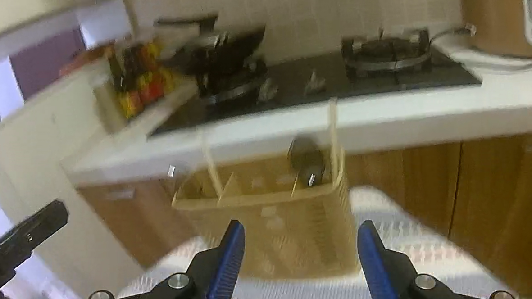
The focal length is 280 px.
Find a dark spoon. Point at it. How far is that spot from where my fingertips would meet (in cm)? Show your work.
Where the fingertips would meet: at (305, 238), depth ~ 12.9 cm
Dark spoon: at (306, 157), depth ~ 28.5 cm
Forward = object depth - fingertip depth = 28.5 - 12.9 = 15.6 cm
Right of the fingertips ~ 0.2 cm
Down from the fingertips ~ -4.1 cm
Straight-line distance = sqrt(forward**2 + right**2 + down**2) = sqrt(15.6**2 + 0.2**2 + (-4.1)**2) = 16.1 cm
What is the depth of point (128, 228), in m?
0.710
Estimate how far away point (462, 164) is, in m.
0.431
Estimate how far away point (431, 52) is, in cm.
60.0
